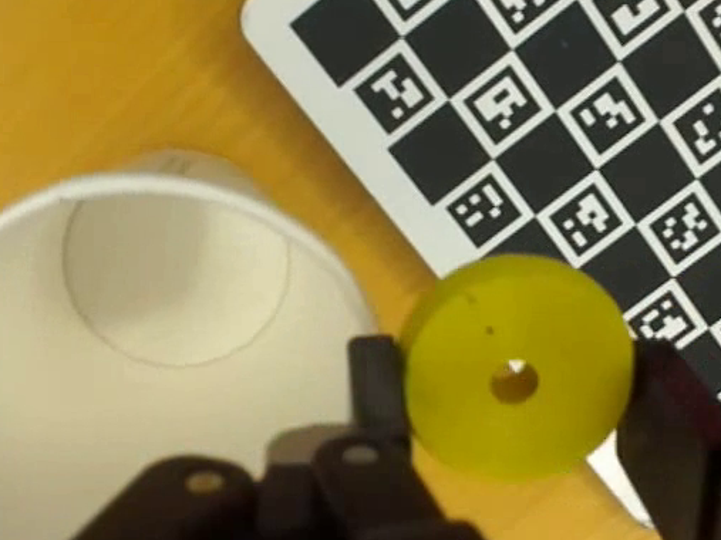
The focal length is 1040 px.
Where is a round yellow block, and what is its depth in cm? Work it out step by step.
Pixel: (514, 340)
Edges: (507, 254), (529, 476)
Size in pixels = sqrt((529 - 507)**2 + (476 - 254)**2) = 223 px
Actual size ~ 3.5 cm
Depth = focal length * actual size / size in pixels = 1040 * 3.5 / 223 = 16.3 cm
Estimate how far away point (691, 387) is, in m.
0.15
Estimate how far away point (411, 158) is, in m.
0.27
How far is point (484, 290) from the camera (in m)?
0.16
